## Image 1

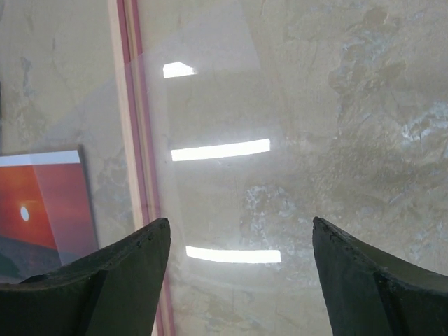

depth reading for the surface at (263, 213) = 260 millimeters
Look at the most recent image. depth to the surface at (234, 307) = 292 millimeters
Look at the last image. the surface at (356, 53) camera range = 201 millimeters
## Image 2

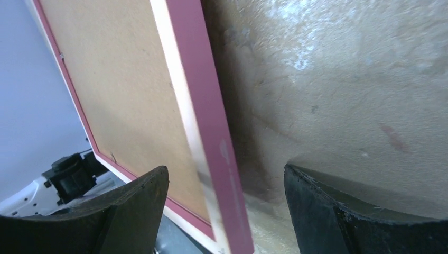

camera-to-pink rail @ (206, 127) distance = 134 millimeters
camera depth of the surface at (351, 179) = 120 millimeters
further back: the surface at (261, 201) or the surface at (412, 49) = The surface at (261, 201)
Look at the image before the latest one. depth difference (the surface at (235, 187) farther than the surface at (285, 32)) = 45 millimeters
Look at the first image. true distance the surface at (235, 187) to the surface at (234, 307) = 120 millimeters
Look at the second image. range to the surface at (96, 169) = 523 millimeters
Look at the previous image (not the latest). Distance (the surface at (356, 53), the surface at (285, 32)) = 57 millimeters
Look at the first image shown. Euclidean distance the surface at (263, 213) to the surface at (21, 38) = 440 millimeters
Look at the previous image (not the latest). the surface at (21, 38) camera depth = 455 millimeters
